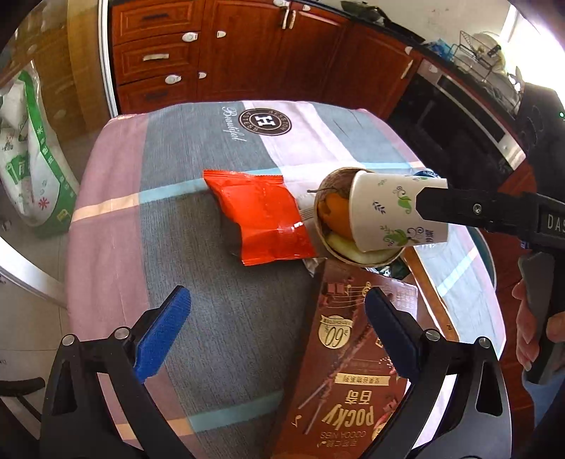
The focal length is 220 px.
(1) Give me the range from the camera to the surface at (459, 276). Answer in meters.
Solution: 0.232
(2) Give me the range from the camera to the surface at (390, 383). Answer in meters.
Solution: 0.121
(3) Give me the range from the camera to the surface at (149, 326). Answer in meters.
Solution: 0.070
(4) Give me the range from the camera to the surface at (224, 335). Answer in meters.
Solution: 0.145
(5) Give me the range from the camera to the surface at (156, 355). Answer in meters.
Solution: 0.067
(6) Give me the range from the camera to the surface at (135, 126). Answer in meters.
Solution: 0.240
